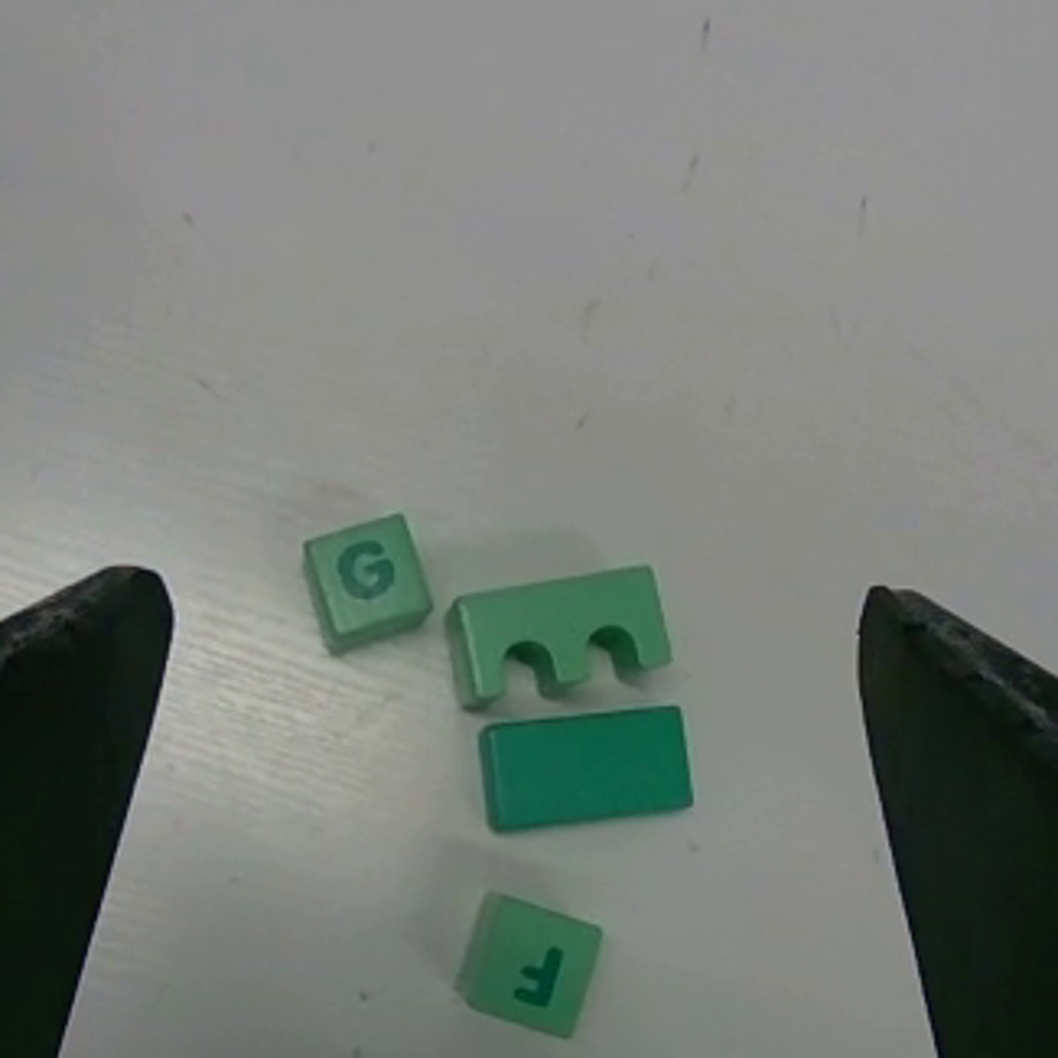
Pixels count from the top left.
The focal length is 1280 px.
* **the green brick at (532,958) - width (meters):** 0.033
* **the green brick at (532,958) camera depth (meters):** 0.338
